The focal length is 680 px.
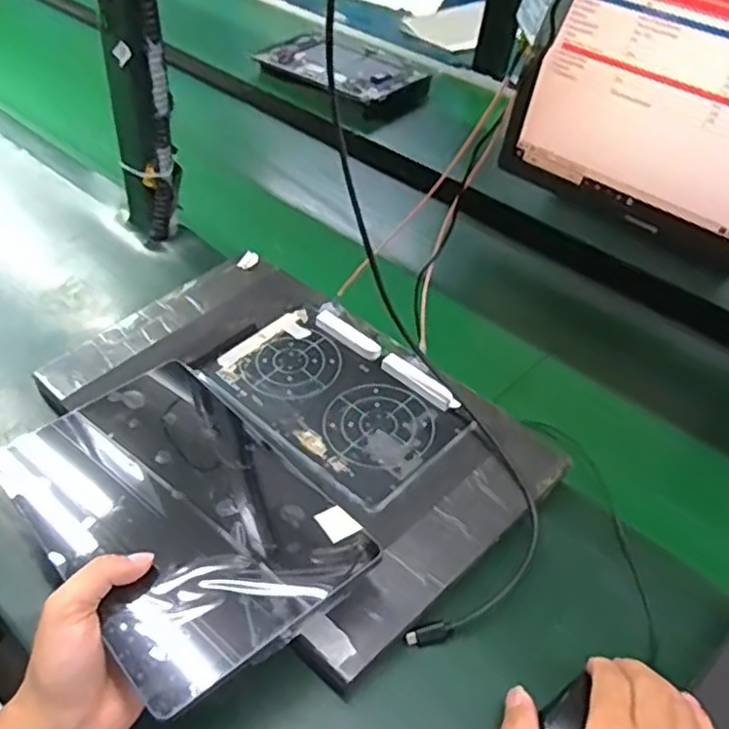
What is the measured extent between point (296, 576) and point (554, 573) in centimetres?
21.0

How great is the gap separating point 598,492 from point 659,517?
0.185m

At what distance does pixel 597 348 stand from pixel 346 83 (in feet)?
1.854

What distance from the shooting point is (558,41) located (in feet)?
2.448

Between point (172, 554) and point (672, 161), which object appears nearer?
point (172, 554)

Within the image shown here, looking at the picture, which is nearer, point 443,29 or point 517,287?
point 517,287

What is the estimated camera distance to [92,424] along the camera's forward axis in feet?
1.631

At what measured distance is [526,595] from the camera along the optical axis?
19.45 inches

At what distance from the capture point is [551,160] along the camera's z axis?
0.814 metres

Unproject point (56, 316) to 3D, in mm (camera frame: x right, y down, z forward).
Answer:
(-313, -47, 671)

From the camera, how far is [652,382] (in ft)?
2.800

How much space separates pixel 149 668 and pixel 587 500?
0.352 metres

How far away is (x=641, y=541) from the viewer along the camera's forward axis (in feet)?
1.747

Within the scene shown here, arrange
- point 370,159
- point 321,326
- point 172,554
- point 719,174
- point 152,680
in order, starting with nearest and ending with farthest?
point 152,680
point 172,554
point 321,326
point 719,174
point 370,159

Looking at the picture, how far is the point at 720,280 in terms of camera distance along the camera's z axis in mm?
877

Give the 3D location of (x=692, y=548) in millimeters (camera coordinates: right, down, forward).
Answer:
(320, 184, 682)

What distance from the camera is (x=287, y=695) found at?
423 mm

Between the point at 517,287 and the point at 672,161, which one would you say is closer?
the point at 672,161

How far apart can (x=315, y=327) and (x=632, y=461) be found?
1.237 ft

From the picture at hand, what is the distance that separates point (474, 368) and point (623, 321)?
30.1cm

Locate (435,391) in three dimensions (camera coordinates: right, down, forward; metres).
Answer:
(0.058, 0.025, 0.585)

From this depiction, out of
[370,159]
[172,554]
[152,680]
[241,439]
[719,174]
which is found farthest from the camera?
[370,159]

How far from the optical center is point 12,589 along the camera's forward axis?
47.2 centimetres
